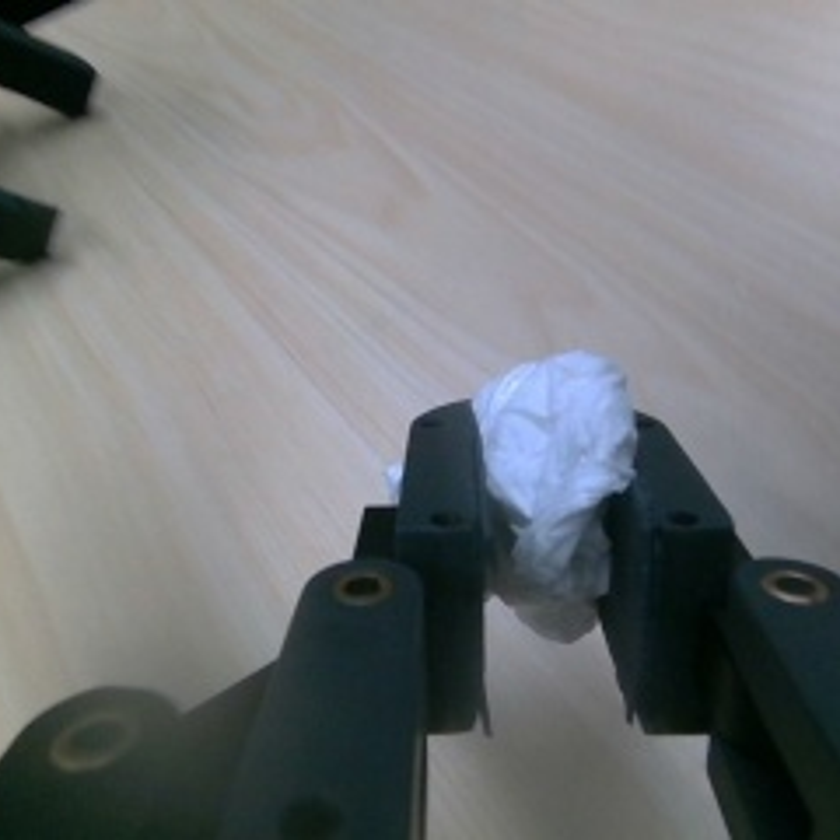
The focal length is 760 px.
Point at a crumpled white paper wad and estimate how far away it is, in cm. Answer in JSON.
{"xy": [554, 474], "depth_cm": 9.1}
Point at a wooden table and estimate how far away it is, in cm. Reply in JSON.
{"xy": [806, 211], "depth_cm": 21.1}
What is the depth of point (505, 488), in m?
0.093
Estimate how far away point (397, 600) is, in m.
0.068
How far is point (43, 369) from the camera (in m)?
0.231
